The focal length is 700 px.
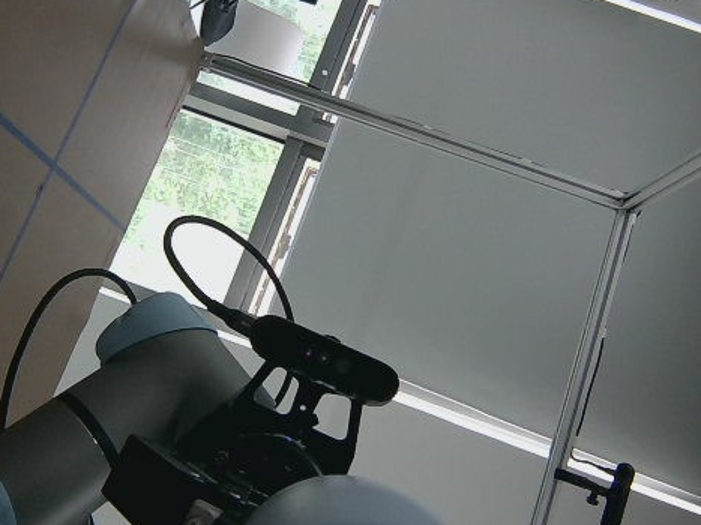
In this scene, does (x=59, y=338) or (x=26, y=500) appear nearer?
(x=26, y=500)

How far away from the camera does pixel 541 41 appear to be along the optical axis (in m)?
2.721

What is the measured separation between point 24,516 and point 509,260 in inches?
91.43

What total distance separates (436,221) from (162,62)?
155.9cm

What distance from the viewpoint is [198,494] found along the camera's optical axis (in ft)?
0.885

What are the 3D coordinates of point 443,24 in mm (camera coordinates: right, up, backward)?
(364, 933, -2715)

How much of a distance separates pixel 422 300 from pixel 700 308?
99.9 centimetres

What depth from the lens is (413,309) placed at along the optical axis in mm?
2570

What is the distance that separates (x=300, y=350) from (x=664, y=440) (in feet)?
8.182

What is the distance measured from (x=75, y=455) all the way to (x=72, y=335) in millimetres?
883

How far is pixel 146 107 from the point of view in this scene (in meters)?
1.204

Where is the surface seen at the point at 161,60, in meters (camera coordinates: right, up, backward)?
(-0.331, 0.354, -1.195)

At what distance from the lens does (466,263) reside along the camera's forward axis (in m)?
2.591

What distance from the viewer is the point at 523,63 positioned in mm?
2710

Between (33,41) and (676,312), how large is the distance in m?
2.399

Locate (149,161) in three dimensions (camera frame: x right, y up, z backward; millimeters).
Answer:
(-387, 195, -1319)

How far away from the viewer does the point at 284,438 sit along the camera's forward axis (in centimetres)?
36.2

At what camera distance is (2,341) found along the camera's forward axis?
3.261 feet

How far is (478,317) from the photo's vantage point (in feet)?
8.441

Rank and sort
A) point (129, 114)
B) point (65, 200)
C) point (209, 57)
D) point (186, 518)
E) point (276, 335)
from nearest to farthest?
1. point (186, 518)
2. point (276, 335)
3. point (65, 200)
4. point (129, 114)
5. point (209, 57)

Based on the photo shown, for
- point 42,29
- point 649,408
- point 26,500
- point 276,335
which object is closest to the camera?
point 276,335

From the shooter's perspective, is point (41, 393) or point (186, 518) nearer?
point (186, 518)
